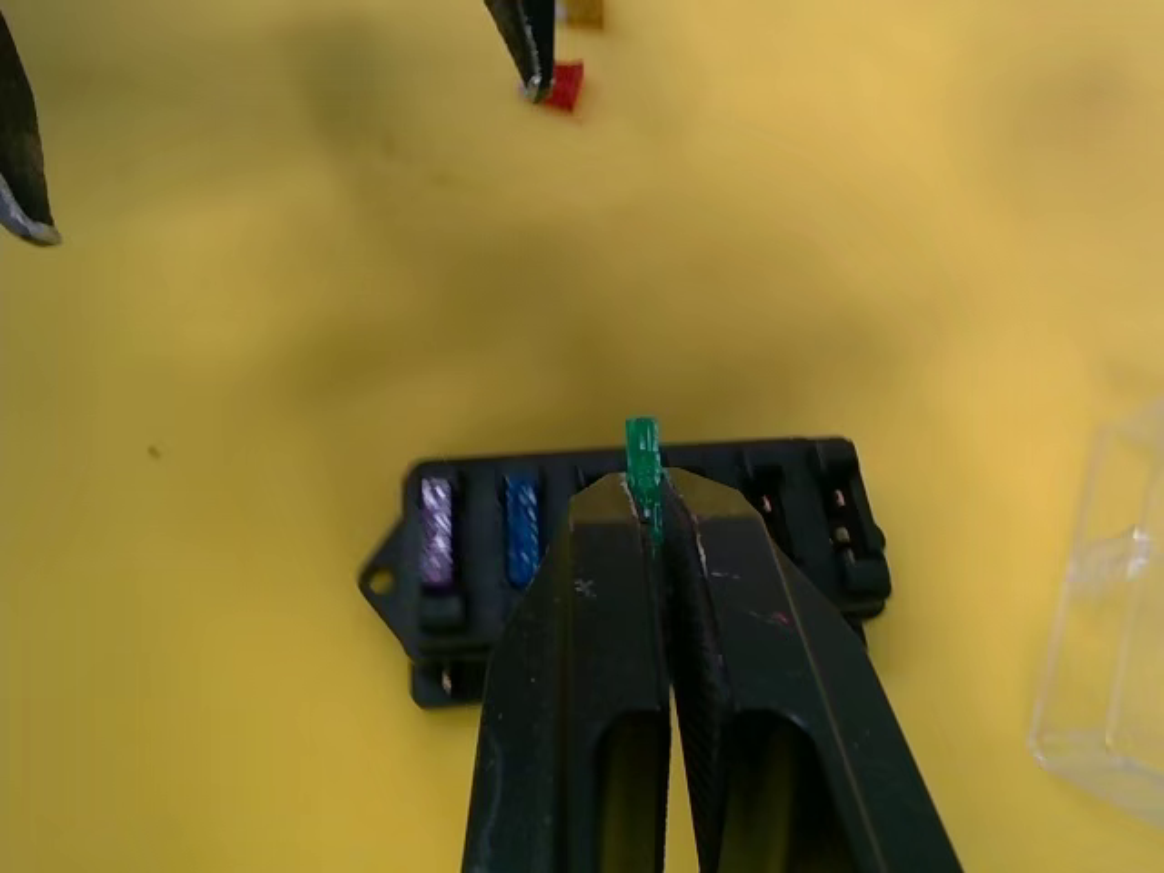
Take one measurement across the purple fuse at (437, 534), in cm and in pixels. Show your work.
Real size ~ 2.0 cm
Edge pixels: (437, 479), (437, 590)
Size in the image = 590 - 479 = 111 px
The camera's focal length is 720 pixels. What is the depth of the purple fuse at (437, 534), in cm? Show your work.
Depth = focal length * real size / size in the image = 720 * 2.0 / 111 = 13.0 cm
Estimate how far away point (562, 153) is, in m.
0.197
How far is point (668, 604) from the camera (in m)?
0.075
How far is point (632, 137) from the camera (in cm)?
20.3
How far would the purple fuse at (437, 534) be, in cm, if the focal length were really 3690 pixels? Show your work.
Depth = focal length * real size / size in the image = 3690 * 2.0 / 111 = 66.5 cm
